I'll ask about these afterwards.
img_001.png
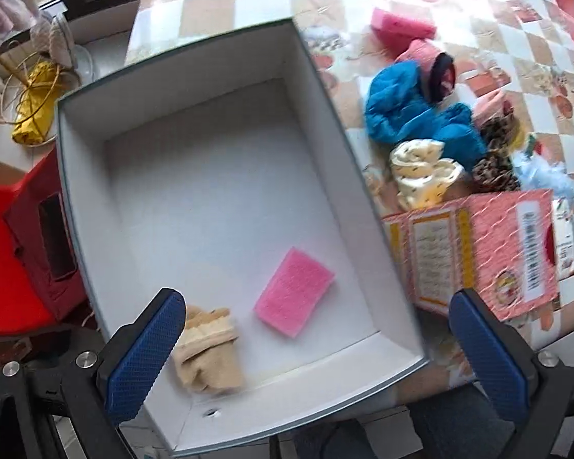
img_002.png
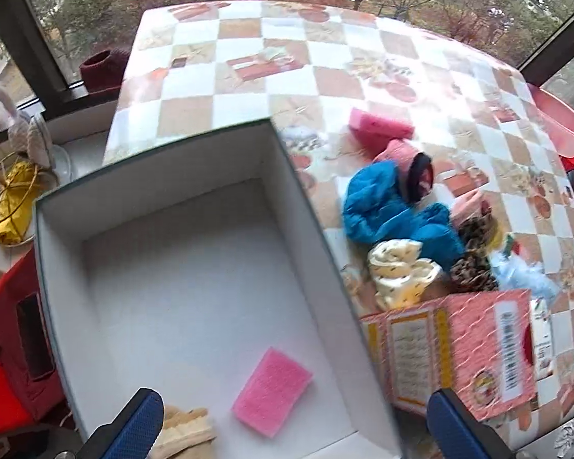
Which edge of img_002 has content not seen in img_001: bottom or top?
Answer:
top
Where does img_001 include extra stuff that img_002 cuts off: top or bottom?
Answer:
bottom
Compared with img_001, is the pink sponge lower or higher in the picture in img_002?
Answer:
lower
